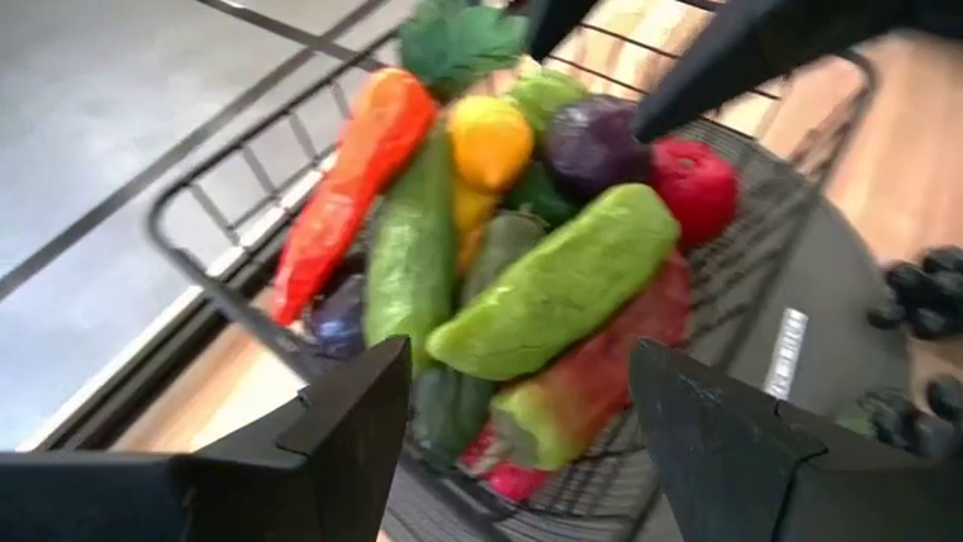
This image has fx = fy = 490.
Q: Which way, right or left in the camera view, would the red apple at x=695, y=184 need to slide to close the horizontal gap with the red-orange carrot at x=354, y=166?
A: left
Q: In pixel coordinates, is x of the red apple at x=695, y=184 minus x of the dark green cucumber at x=410, y=247 positive or negative?
A: positive
